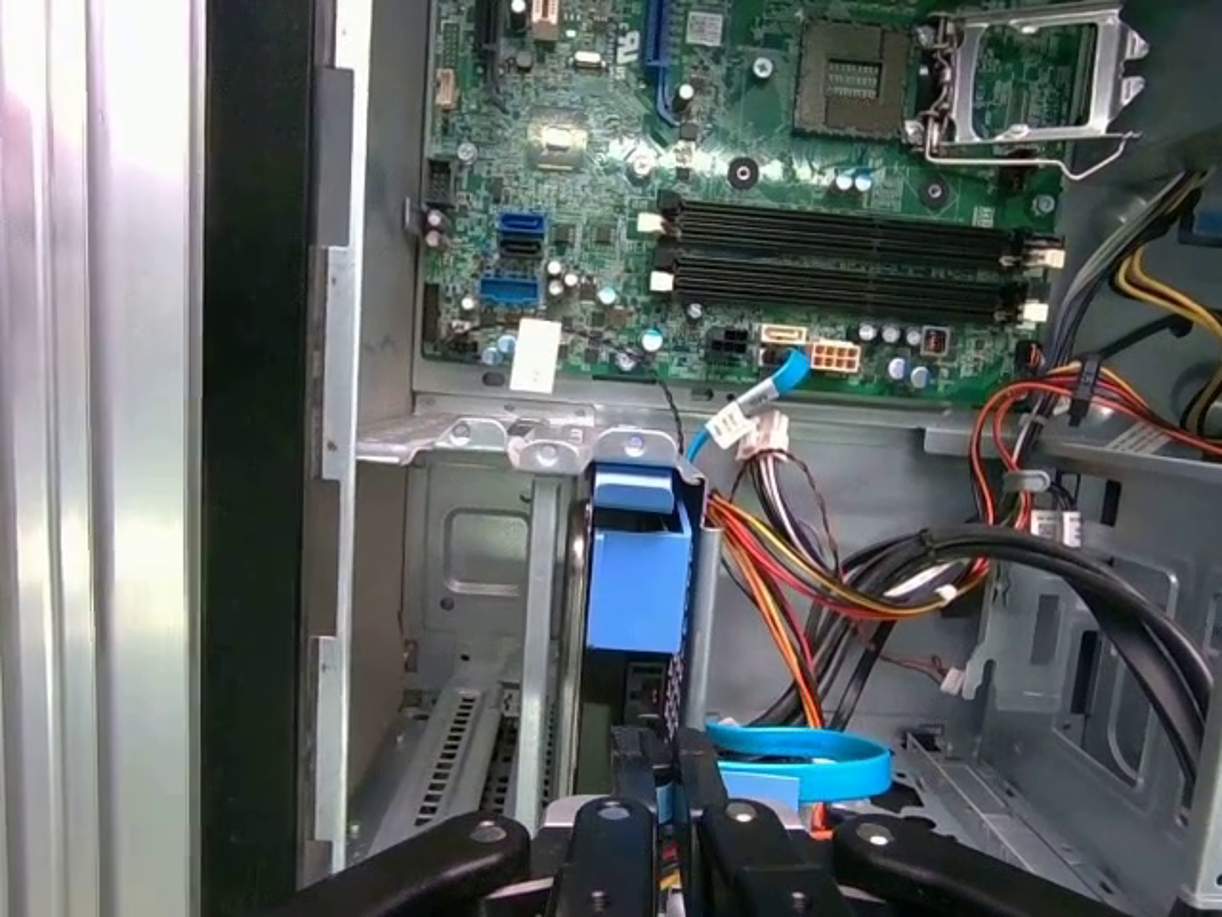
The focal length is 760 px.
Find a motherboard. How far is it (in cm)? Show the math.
Pixel: (694, 182)
Edge pixels: (426, 169), (1057, 209)
Apparent size = sqrt((1057 - 426)**2 + (209 - 169)**2) = 632 px
True size ~ 24.1 cm
Depth = focal length * true size / apparent size = 760 * 24.1 / 632 = 29.0 cm
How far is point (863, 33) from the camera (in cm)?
28.0
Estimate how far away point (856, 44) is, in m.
0.280
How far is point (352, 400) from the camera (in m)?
0.145
